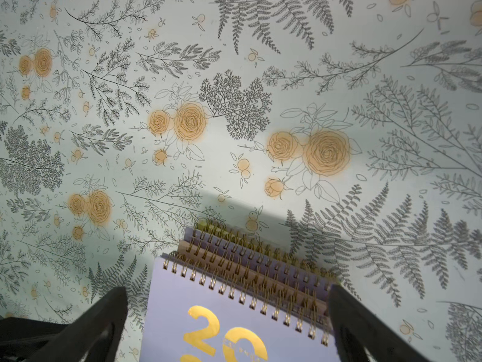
the lilac cover at pixel (175, 294) lateral offset from the gripper axis ... 42 mm to the left
forward distance from the jaw tips along the tool axis to the lilac cover at pixel (175, 294) ... 52 mm
